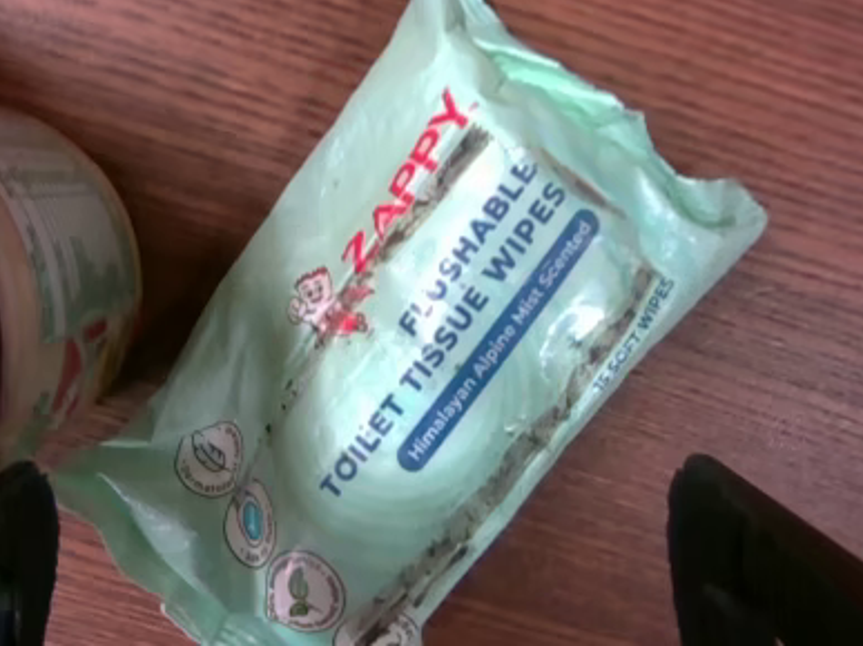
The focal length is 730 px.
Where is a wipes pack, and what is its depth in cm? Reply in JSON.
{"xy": [485, 252], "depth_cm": 11.0}
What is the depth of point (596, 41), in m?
0.14
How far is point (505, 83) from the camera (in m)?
0.11
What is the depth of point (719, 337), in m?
0.15
